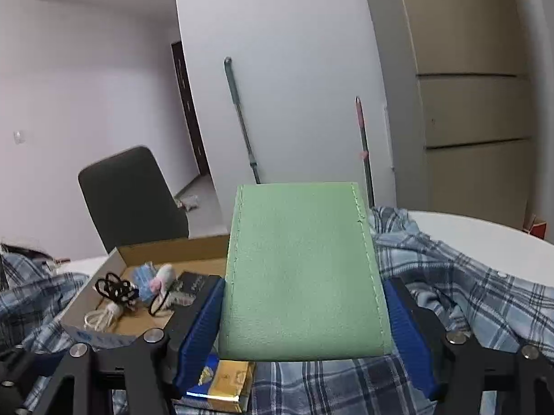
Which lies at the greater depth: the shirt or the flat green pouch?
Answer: shirt
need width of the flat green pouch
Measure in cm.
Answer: 6.9
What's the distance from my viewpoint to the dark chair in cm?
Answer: 99.3
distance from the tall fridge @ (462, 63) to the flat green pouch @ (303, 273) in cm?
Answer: 98.1
